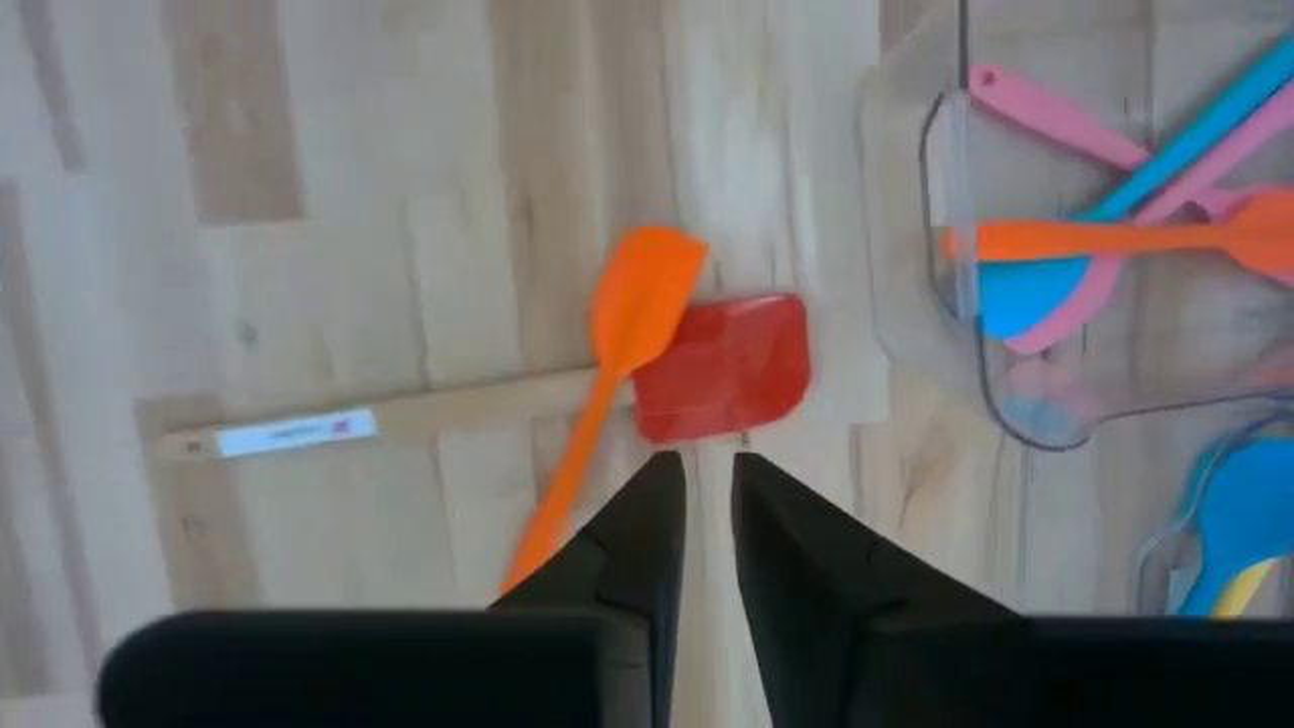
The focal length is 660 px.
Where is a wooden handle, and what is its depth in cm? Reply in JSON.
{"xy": [411, 417], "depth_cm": 30.3}
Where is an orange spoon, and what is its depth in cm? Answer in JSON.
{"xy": [654, 265], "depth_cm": 28.4}
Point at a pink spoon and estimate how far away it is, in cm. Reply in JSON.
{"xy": [1007, 94], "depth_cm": 29.6}
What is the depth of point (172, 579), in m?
0.31
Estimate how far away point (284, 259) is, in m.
0.29
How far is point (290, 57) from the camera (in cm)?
27.7
